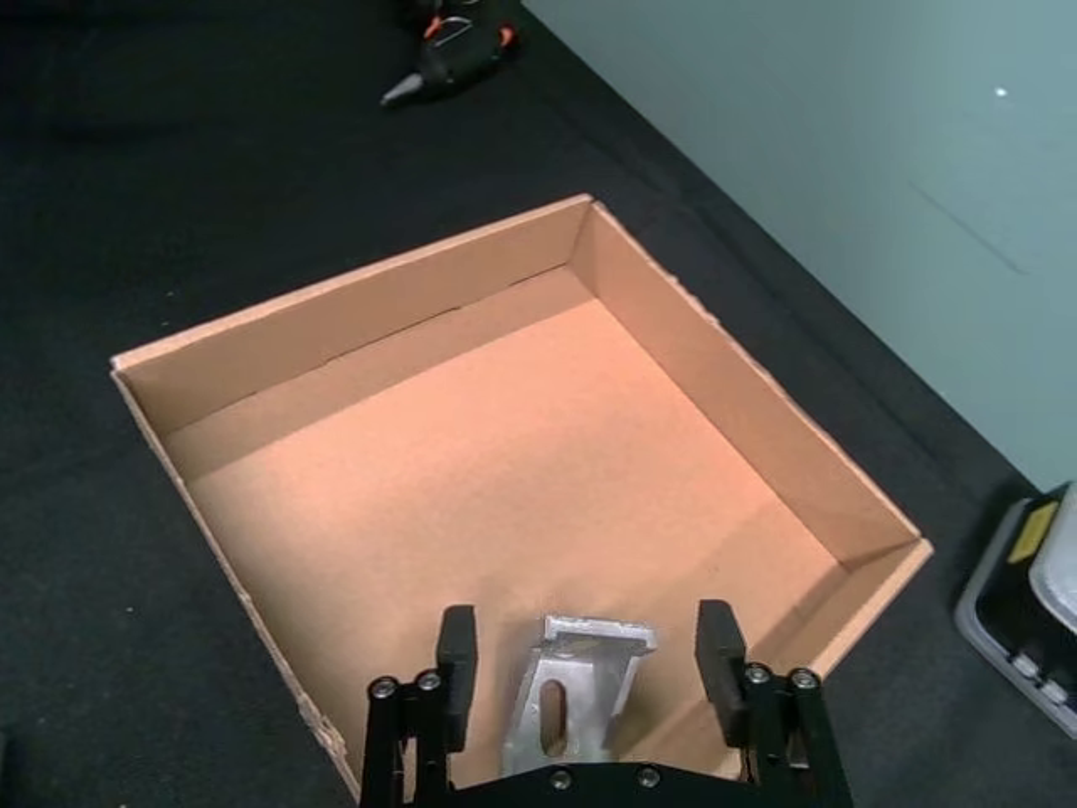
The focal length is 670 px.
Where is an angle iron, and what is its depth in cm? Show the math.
Pixel: (572, 699)
Opposite edges: (520, 682), (617, 715)
Size in pixels = √((617 − 520)² + (715 − 682)²) = 102 px
Actual size ≈ 3.2 cm
Distance from the camera = focal length × actual size / size in pixels = 670 × 3.2 / 102 = 21.0 cm
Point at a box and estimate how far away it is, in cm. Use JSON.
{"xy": [362, 302], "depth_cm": 24.8}
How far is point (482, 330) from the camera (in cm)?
28.9
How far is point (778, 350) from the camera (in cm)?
33.3
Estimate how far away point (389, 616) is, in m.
0.215
